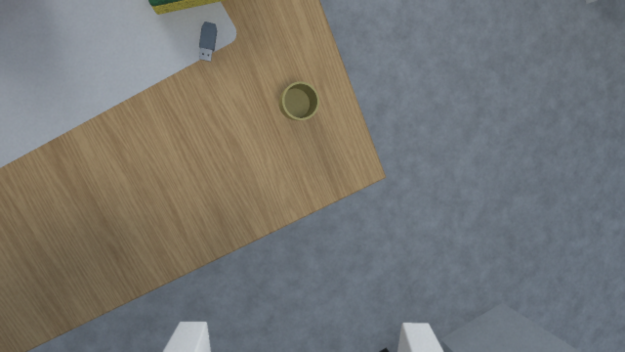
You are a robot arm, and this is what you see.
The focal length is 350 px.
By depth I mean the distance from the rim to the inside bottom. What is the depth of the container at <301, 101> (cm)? 3.3 centimetres
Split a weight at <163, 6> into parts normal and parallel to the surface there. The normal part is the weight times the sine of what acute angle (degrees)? 2°
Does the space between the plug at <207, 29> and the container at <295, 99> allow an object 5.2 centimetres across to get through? yes
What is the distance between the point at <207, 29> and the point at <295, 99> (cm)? 11.5 centimetres
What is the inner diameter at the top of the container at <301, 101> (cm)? 3.5 centimetres
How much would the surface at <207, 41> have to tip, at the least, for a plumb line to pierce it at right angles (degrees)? 1°
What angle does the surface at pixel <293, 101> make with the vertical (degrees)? 90°
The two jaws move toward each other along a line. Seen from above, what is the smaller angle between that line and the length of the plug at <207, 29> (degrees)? 81°
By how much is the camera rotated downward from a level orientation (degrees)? 75°
